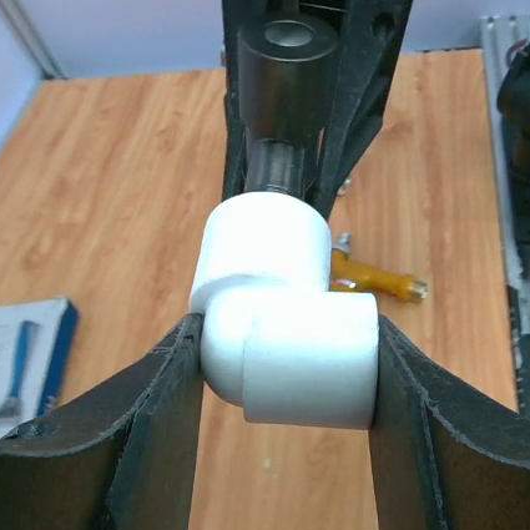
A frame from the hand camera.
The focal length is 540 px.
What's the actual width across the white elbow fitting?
4.8cm
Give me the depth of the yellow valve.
53.8cm
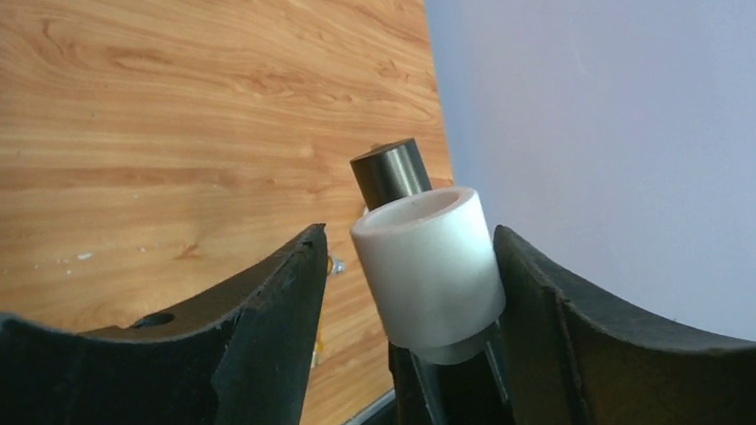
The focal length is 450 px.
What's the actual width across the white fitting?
3.2cm
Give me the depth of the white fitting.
10.6cm
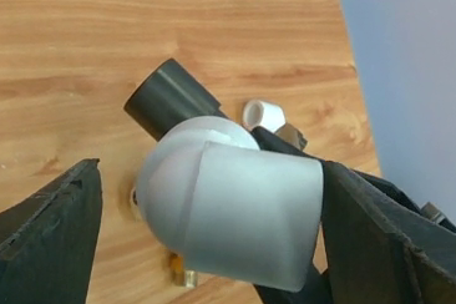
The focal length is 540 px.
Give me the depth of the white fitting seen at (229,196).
13.8cm
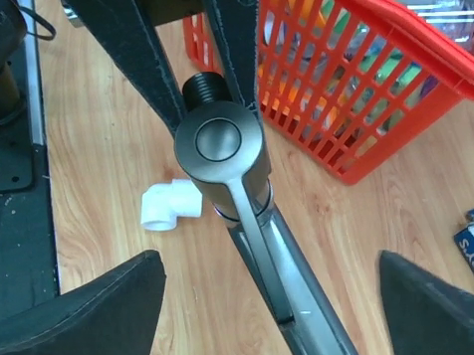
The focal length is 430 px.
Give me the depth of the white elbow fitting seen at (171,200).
40.8cm
